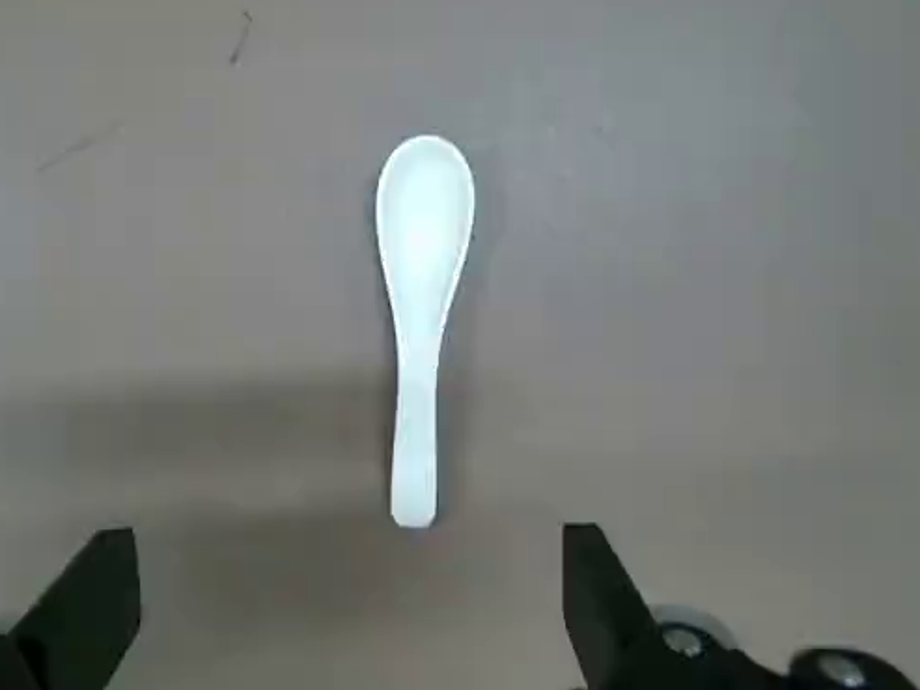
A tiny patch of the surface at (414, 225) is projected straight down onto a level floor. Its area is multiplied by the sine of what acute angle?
86 degrees.
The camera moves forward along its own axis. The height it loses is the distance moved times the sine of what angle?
83 degrees.
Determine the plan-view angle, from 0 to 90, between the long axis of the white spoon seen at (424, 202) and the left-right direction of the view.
90 degrees.
